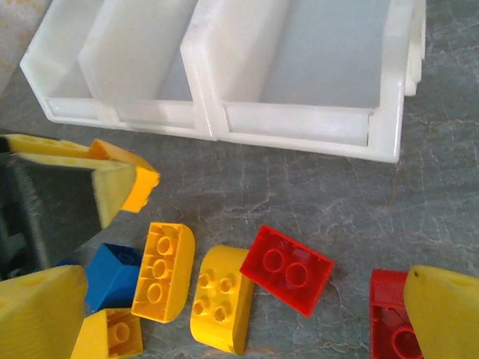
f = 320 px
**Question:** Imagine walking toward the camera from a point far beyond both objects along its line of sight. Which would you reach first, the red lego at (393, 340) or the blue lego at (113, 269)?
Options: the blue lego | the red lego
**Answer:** the blue lego

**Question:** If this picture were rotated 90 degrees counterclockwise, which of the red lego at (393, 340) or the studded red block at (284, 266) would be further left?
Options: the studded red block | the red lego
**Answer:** the studded red block

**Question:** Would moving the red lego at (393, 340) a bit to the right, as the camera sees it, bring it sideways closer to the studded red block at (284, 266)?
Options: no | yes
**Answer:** no

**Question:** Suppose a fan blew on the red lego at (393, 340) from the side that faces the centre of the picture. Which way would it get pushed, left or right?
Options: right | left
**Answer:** right

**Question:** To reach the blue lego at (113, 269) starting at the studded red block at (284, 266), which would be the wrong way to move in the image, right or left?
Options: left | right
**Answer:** right

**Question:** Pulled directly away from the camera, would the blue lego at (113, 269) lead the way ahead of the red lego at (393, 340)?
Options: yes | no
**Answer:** yes

